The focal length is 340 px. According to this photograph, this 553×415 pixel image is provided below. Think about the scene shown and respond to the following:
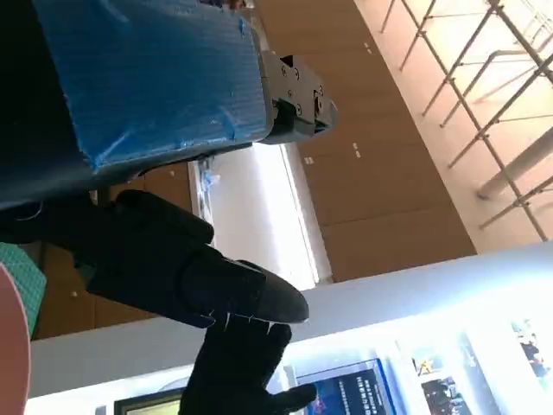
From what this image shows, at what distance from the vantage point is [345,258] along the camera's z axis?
188.0 cm

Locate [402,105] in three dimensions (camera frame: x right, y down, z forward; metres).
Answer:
(0.916, -0.756, 2.438)

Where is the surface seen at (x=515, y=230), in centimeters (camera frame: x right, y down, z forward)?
(171.6, 14.8, 240.0)

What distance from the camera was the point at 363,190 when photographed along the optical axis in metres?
2.092

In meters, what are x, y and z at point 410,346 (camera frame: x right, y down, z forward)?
(0.445, 0.448, 1.105)

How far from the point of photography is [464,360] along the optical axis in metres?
1.093

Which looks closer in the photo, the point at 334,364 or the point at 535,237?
the point at 334,364

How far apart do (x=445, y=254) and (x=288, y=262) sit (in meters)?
0.929

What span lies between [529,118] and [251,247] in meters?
2.367

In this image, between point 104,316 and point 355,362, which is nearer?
point 355,362

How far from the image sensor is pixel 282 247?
224.6 centimetres

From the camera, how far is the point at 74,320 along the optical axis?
1623mm

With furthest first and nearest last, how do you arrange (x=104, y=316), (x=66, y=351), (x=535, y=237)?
(x=535, y=237), (x=104, y=316), (x=66, y=351)

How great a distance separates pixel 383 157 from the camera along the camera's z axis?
221.0 centimetres

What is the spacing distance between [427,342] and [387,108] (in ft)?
5.816

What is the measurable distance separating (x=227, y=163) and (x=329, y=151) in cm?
78.5

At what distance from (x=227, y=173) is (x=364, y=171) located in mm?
985

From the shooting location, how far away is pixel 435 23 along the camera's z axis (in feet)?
9.891

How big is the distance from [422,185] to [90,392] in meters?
1.979

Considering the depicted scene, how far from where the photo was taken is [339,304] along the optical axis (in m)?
1.027

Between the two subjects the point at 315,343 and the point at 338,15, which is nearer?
the point at 315,343

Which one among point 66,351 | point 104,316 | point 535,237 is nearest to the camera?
point 66,351

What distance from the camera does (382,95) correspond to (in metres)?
2.475
